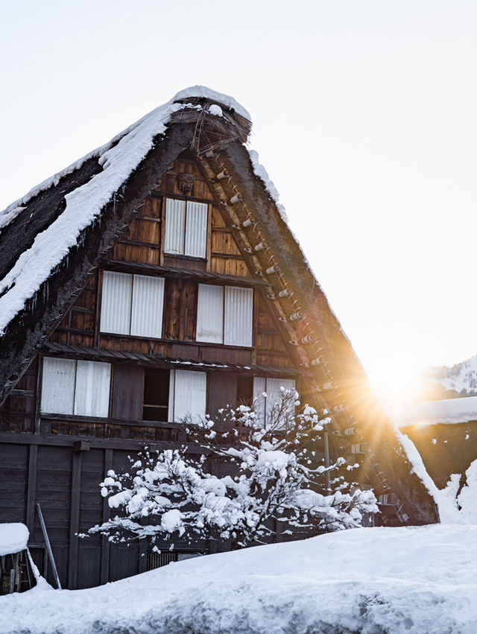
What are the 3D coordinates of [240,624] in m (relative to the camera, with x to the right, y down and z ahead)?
(0.01, 2.15, 5.44)

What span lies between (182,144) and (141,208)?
1490 millimetres

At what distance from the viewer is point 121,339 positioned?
14539 mm

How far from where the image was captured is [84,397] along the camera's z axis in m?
14.1

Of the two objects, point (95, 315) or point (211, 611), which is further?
point (95, 315)

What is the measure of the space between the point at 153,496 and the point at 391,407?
6.76 metres

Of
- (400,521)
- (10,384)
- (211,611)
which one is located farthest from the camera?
(400,521)

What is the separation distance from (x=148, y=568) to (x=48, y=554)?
1909 millimetres

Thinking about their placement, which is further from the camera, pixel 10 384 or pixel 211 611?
pixel 10 384

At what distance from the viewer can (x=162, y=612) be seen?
20.5 ft

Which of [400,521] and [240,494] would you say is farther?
[400,521]

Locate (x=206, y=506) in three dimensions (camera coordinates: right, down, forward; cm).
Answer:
(-48, 289, 1188)

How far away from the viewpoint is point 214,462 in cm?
1470

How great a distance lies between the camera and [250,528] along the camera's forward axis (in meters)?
12.7

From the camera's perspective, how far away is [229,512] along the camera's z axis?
12.0 metres

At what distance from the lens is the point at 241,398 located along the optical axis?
15.6m

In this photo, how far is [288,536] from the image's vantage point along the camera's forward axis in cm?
1513

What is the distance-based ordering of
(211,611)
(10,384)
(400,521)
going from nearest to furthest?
(211,611) < (10,384) < (400,521)

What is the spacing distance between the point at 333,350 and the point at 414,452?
2441 millimetres

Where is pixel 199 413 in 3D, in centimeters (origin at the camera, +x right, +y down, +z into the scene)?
(-75, 185, 1488)

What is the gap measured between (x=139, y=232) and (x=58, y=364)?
300 centimetres

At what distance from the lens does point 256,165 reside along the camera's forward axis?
1501 cm

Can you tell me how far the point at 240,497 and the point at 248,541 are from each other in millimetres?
2095
